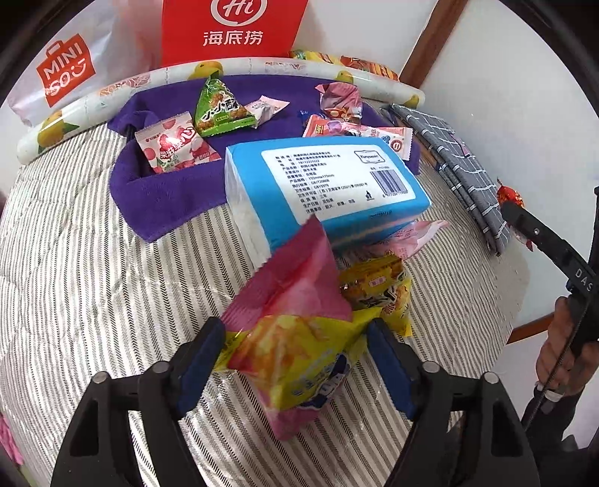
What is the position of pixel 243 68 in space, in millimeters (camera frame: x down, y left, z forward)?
(-282, 77, 244)

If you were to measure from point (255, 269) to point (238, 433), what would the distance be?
11.8 centimetres

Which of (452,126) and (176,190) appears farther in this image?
(452,126)

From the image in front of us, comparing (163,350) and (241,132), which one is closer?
(163,350)

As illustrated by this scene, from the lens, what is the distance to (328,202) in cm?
13.7

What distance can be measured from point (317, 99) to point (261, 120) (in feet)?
0.445

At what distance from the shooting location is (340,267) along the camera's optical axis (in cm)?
18.7

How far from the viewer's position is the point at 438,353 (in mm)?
175

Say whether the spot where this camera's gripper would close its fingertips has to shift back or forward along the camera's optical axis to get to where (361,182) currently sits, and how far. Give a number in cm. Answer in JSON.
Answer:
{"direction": "forward", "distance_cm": 2.4}

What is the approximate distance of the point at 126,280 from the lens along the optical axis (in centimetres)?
14.0

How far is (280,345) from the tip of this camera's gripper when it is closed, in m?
0.036

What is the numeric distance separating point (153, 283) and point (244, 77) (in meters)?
0.307

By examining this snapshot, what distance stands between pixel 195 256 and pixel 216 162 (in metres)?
0.074

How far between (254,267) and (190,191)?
0.253ft

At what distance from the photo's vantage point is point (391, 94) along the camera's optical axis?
39.3cm

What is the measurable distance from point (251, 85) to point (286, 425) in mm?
393

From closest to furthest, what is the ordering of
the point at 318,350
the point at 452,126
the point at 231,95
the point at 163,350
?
the point at 318,350 < the point at 163,350 < the point at 231,95 < the point at 452,126

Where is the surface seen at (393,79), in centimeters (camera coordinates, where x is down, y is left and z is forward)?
(-49.3, -26.6, 43.8)

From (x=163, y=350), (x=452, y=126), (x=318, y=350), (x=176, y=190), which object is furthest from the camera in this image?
(x=452, y=126)

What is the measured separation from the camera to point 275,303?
4.08 inches

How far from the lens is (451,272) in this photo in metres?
0.224

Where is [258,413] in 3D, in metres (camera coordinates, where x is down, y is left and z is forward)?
(0.100, 0.024, 0.126)

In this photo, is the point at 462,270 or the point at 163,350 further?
the point at 462,270

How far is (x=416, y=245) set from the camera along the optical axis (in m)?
0.168

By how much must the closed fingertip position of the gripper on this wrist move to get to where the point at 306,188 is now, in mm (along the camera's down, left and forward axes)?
(-79, -7, 6)

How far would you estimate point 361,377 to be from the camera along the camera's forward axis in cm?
15.3

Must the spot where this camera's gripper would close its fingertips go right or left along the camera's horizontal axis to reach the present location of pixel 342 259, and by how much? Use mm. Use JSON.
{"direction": "right", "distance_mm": 39}
